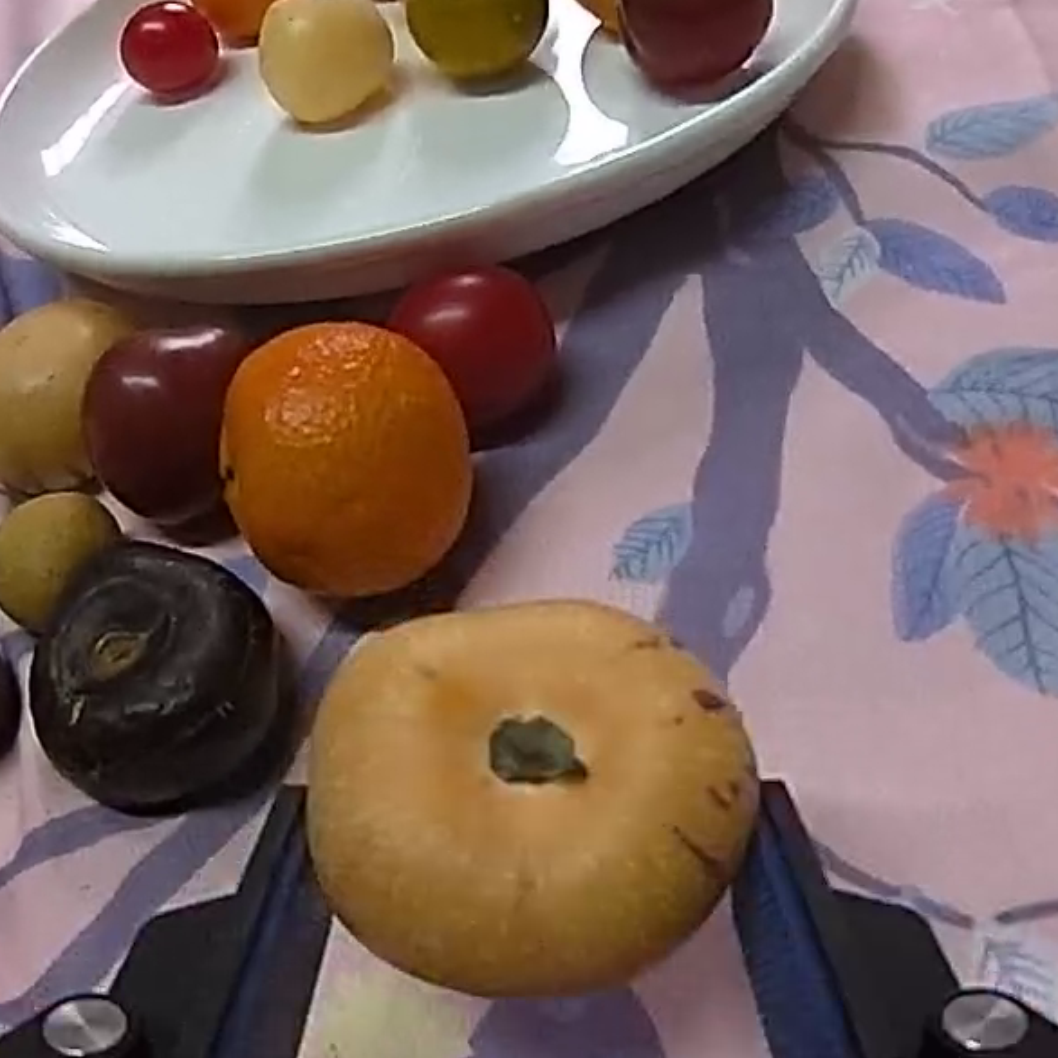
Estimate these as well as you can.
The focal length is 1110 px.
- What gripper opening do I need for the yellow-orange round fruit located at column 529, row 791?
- 44 millimetres, roughly.
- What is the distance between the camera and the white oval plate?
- About 280 millimetres from the camera.
